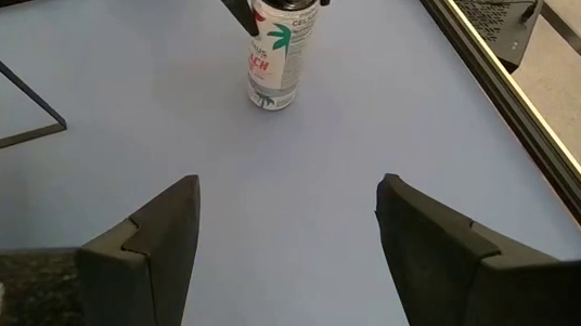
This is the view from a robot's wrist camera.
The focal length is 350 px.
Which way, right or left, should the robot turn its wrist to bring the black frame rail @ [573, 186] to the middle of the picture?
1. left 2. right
2
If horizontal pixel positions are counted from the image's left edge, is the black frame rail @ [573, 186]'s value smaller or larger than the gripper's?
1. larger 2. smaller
1
